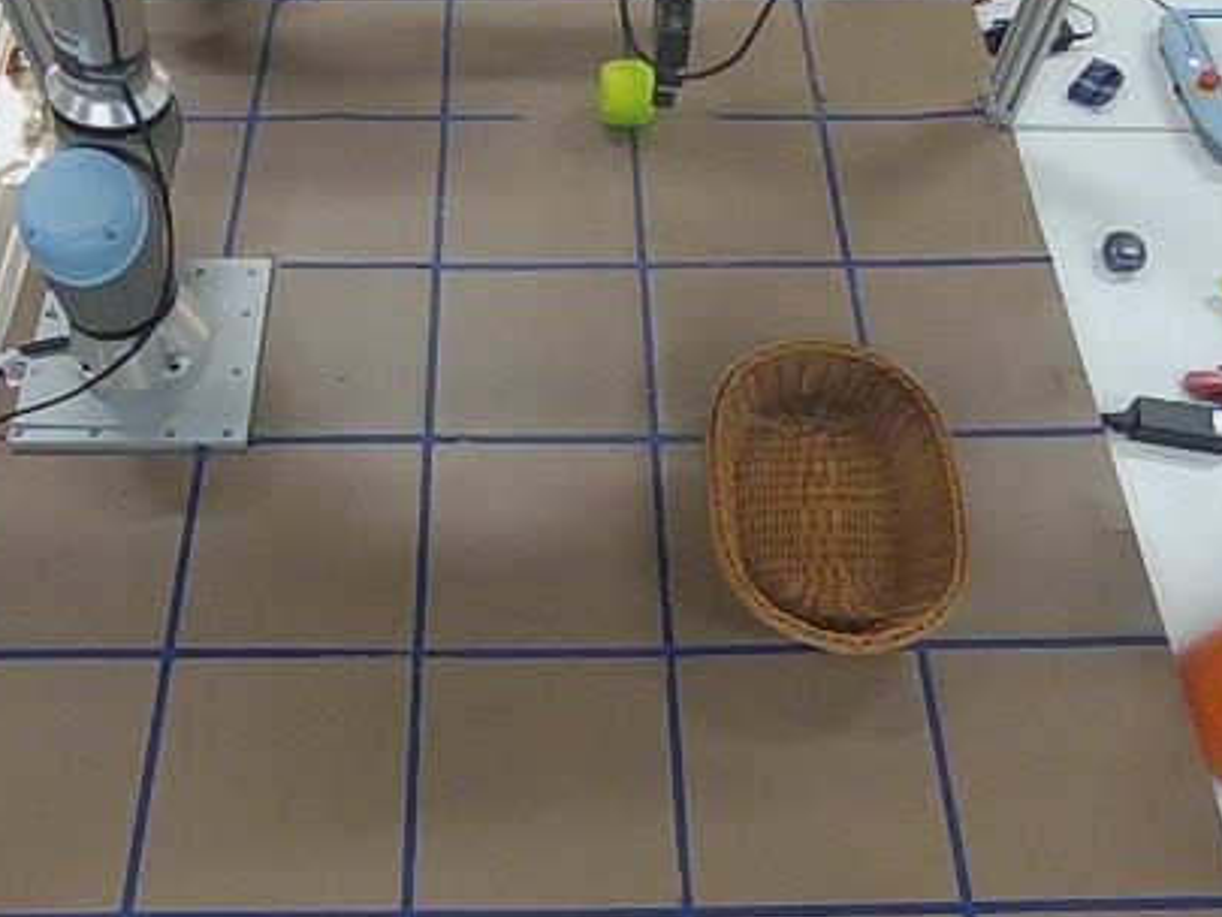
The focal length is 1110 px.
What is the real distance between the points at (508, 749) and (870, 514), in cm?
43.0
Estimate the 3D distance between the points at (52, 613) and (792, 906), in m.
0.741
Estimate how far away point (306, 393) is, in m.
1.217
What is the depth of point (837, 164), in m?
1.380
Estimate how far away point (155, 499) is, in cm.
115.0
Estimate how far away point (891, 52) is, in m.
1.476
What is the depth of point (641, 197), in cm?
135.2
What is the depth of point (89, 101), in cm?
105.6
